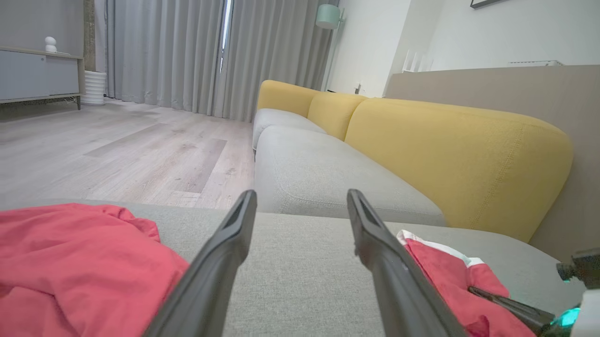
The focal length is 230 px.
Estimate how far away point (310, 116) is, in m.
2.64
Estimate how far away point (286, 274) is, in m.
0.26
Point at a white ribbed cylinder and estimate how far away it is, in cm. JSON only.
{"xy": [93, 87], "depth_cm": 234.3}
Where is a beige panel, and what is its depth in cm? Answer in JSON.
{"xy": [515, 89], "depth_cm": 89.6}
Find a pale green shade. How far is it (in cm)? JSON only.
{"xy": [327, 16], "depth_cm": 273.6}
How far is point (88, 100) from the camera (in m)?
2.36
